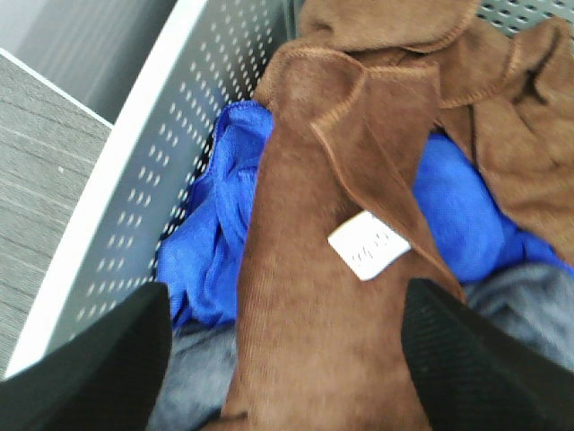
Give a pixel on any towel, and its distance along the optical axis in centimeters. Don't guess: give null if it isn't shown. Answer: column 309, row 153, 22.1cm
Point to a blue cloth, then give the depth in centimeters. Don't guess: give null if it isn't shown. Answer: column 211, row 243, 24.2cm
